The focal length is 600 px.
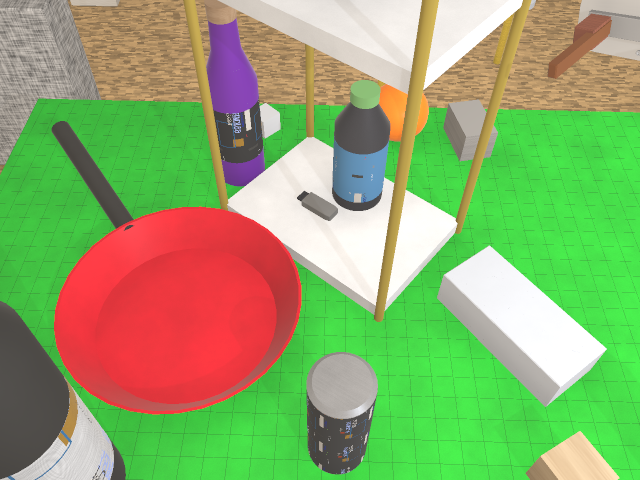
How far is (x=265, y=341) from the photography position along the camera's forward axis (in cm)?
60.5

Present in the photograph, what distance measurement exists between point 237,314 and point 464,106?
405 millimetres

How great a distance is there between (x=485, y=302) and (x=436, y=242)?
0.346 feet

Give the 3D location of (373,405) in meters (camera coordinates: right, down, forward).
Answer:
(0.040, 0.122, 0.441)

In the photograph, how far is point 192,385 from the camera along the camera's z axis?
57.5 cm

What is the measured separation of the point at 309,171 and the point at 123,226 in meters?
0.231

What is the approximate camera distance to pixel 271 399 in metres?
0.571

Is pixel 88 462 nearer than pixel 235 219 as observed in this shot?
Yes

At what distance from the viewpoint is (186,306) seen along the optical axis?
63.0 cm

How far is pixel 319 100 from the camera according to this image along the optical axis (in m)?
2.114

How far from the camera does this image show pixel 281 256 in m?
0.630

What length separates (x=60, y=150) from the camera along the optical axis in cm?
78.3

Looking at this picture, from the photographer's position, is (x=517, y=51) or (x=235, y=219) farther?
(x=517, y=51)

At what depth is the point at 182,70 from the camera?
7.270 ft

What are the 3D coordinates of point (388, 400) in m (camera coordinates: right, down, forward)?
(0.066, 0.154, 0.571)

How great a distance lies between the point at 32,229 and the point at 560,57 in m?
0.589

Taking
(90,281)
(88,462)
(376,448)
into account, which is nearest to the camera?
(88,462)
